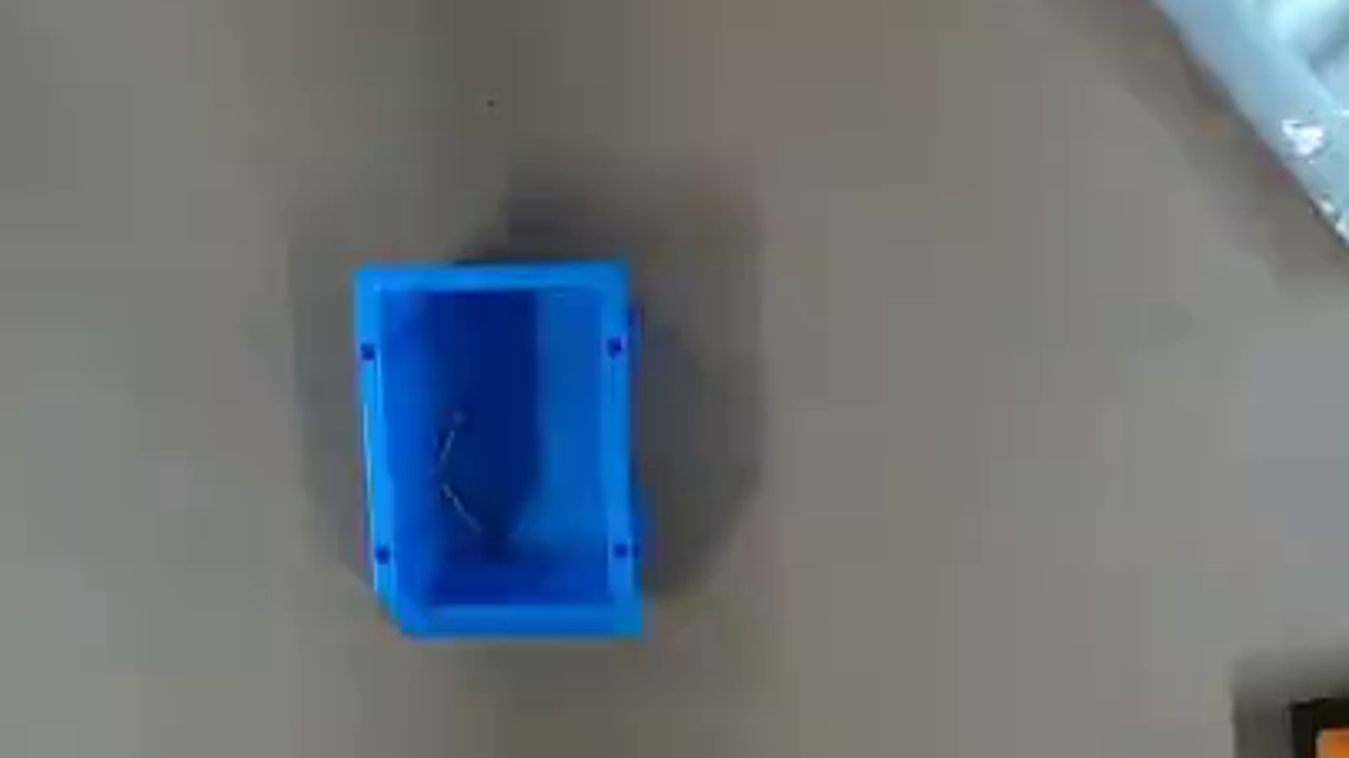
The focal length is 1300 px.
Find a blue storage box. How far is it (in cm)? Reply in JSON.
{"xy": [495, 368], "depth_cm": 61.8}
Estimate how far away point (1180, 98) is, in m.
0.592
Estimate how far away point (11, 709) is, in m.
0.654
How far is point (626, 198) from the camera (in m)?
0.606
